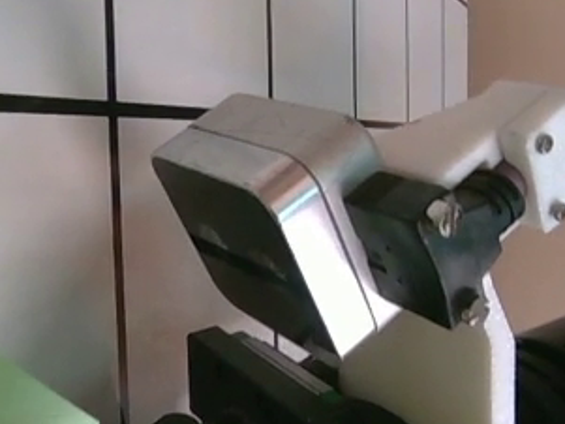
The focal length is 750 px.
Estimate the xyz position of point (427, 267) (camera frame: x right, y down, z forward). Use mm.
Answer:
(22, 9, 119)

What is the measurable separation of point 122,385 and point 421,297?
0.099 meters

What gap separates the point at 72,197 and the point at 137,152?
0.100ft

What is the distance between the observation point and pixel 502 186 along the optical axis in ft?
0.410

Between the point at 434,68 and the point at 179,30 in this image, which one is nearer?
the point at 179,30

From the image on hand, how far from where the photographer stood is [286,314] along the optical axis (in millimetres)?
142

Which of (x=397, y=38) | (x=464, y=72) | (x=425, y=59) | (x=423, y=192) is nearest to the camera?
(x=423, y=192)

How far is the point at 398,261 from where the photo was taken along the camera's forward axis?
0.123 metres

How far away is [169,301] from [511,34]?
1.775 feet

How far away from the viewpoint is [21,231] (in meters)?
0.157

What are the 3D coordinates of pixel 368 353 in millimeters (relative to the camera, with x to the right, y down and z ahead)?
(17, 29, 158)

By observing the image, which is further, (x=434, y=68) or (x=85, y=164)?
(x=434, y=68)

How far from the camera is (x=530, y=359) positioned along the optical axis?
19.8cm

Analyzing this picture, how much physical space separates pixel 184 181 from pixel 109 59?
0.205ft

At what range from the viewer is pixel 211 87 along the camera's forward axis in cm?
23.7

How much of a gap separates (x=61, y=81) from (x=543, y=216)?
0.349 feet

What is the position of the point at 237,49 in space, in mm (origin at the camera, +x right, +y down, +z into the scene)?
(-16, -55, 254)

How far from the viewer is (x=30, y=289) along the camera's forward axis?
0.160 meters

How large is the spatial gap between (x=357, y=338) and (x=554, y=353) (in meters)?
0.085

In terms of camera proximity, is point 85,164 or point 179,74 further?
point 179,74

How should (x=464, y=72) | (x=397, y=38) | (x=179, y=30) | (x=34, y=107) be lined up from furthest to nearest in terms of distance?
(x=464, y=72)
(x=397, y=38)
(x=179, y=30)
(x=34, y=107)

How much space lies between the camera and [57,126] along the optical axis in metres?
0.168

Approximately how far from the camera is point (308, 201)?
0.394 ft
